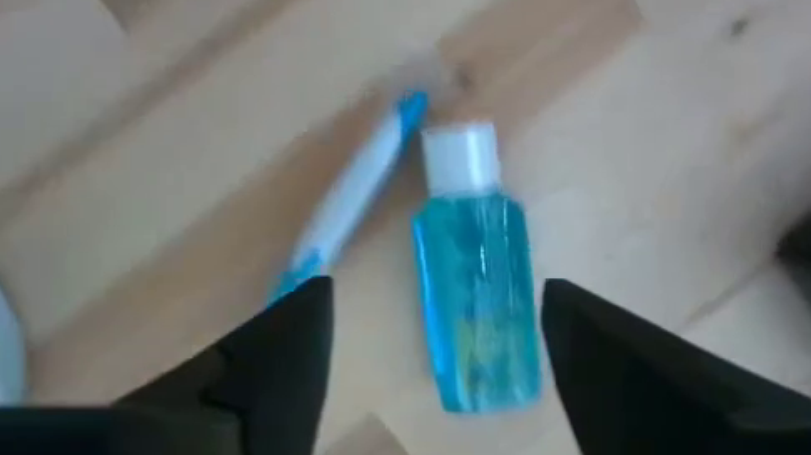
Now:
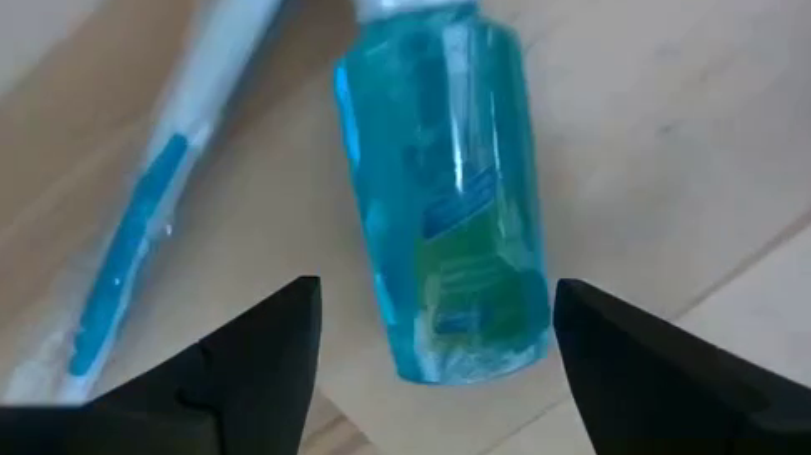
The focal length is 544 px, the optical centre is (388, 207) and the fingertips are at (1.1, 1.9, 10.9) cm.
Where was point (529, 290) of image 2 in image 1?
[533, 351]
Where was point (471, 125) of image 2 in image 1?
[494, 257]
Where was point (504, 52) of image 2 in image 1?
[514, 213]
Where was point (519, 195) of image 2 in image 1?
[525, 299]
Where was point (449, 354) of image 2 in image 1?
[478, 393]
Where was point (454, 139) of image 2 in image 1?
[484, 264]
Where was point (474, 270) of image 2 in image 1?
[496, 341]
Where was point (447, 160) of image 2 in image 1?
[480, 275]
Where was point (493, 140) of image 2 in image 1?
[507, 266]
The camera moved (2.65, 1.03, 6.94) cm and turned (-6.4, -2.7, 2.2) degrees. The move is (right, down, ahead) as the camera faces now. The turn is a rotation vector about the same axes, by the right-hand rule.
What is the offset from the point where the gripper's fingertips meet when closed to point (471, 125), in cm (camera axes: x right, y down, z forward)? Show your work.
In image 1: (494, 257)
Lens distortion: small
With the camera's turn undone = (494, 257) rotated by (6.4, 2.7, -2.2) degrees = (521, 192)
Disparity in y = 192 - 125 = 67 px
Pixels from centre = 192 - 207 = -15 px
Depth = (focal length * move down - pixels from centre * move ahead) / disparity = (544 * 1.03 - (-15) * 6.94) / 67 = (560.32 - (-104.1)) / 67 = 664.42 / 67 = 9.9 cm
Right of the camera = (x - centre x) * depth / focal length = (471 - 388) * 9.9 / 544 = 1.5 cm
Down from the camera = (y - centre y) * depth / focal length = (125 - 207) * 9.9 / 544 = -1.5 cm
Offset = (right, down, depth) - fingertips = (1.5, -1.5, 9.9) - (1.1, 1.9, 10.9) = (0.4, -3.4, -1.0) cm
Would the fingertips close on that exact spot? no
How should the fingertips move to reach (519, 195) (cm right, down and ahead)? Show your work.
In image 1: (525, 299)
Lens distortion: small
With the camera's turn undone = (525, 299) rotated by (6.4, 2.7, -2.2) degrees = (553, 232)
Disparity in y = 232 - 195 = 37 px
Pixels from centre = 232 - 207 = 25 px
Depth = (focal length * move down - pixels from centre * move ahead) / disparity = (544 * 1.03 - 25 * 6.94) / 37 = (560.32 - 173.5) / 37 = 386.82 / 37 = 10.5 cm
Right of the camera = (x - centre x) * depth / focal length = (519 - 388) * 10.5 / 544 = 2.5 cm
Down from the camera = (y - centre y) * depth / focal length = (195 - 207) * 10.5 / 544 = -0.2 cm
Offset = (right, down, depth) - fingertips = (2.5, -0.2, 10.5) - (1.1, 1.9, 10.9) = (1.4, -2.1, -0.4) cm
Would the fingertips close on that exact spot? no
